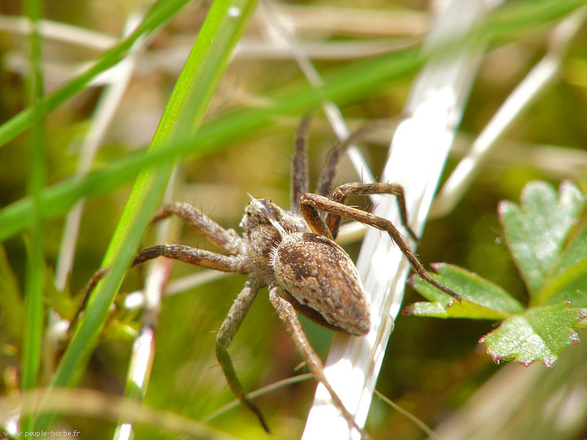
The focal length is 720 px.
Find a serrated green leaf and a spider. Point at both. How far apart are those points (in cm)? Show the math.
Serrated green leaf: pixel (470, 293), depth ~ 4.6 cm
Spider: pixel (291, 261), depth ~ 4.9 cm
Difference in the image plane ~ 1.2 cm
Depth difference = 4.9 - 4.6 = 0.3 cm
Total distance = sqrt(difference in the image plane**2 + depth difference**2) = sqrt(1.2**2 + 0.3**2) = 1.2 cm
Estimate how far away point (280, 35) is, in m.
0.067
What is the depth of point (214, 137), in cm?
3.5
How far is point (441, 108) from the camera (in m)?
0.056
